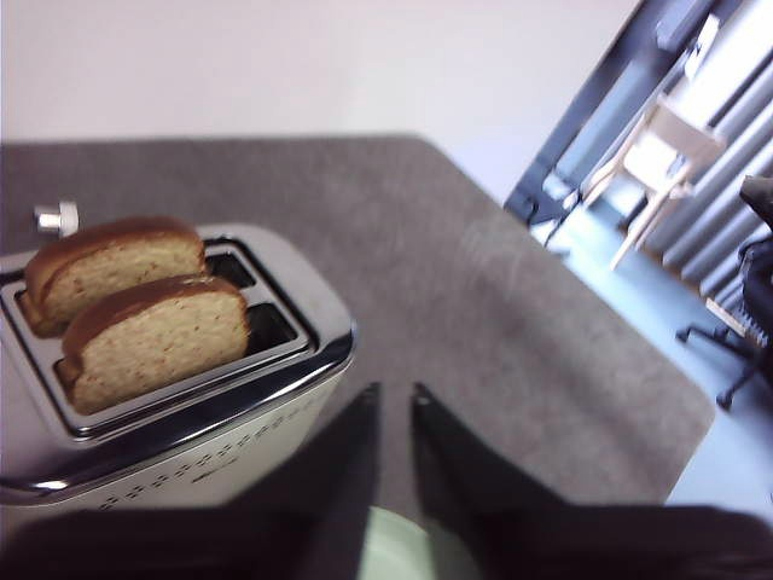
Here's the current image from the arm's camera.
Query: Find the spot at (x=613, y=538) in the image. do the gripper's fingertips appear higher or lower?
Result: The gripper's fingertips are higher in the image.
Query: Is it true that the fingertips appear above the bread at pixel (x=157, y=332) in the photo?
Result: No.
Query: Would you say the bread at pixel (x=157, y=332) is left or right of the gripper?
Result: Left, I think.
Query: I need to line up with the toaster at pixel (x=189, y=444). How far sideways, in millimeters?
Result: Should be 115 mm to the left.
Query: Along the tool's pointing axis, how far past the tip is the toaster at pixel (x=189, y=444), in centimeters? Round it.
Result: The toaster at pixel (x=189, y=444): 15 cm.
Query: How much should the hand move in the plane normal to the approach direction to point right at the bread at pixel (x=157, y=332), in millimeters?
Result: Move 131 mm to the left and 56 mm down.
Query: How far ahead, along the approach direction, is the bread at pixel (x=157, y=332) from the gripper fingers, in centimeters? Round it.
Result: Close to 17 cm.
